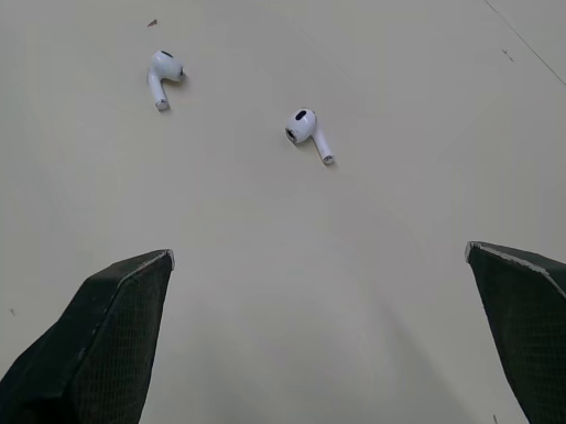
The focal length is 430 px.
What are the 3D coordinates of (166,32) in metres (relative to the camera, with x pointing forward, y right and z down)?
(0.230, -0.062, -0.096)

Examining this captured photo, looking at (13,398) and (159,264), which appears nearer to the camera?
(13,398)

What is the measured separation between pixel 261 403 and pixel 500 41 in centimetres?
27.3

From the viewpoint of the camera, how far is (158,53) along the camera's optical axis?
217 millimetres

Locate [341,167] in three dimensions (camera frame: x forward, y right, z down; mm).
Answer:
(212, 29, -22)

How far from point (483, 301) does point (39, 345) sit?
0.286 ft

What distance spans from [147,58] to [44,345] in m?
0.19

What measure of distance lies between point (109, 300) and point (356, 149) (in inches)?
6.66

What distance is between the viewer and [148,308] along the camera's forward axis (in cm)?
8.5

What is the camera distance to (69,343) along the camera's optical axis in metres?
0.06

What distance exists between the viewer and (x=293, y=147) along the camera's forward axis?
0.698ft

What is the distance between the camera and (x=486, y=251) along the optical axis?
9.3cm

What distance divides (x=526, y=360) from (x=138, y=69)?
0.21 metres

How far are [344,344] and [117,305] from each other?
0.362ft

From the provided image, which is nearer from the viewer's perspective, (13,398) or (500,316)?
(13,398)

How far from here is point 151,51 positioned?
0.22 m

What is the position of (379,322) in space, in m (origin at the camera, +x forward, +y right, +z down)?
(0.172, 0.039, 0.044)

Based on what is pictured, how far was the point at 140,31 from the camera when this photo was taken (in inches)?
8.94

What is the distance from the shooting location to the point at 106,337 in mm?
66

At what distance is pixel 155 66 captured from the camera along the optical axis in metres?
0.21
